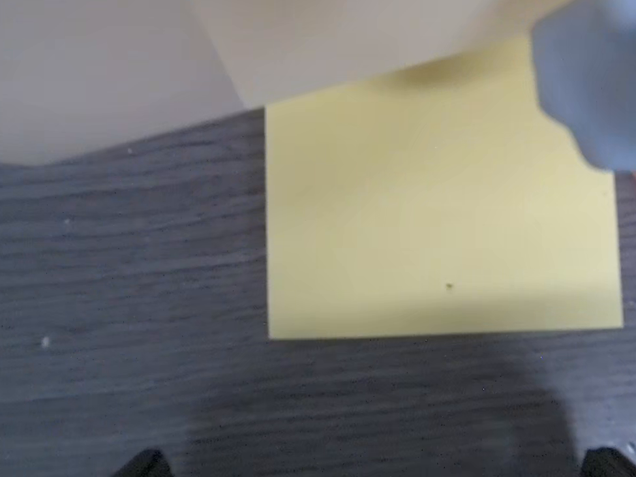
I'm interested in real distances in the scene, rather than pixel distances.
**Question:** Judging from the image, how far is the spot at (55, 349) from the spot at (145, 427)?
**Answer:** about 2.7 cm

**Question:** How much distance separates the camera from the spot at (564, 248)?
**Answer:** about 9.5 cm

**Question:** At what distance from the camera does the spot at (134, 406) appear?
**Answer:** about 10.7 cm

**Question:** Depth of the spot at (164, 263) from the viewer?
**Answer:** about 10.9 cm

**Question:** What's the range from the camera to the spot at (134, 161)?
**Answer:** about 11.1 cm

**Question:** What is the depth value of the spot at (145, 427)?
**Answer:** about 10.7 cm

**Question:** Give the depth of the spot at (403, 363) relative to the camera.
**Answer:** about 10.0 cm

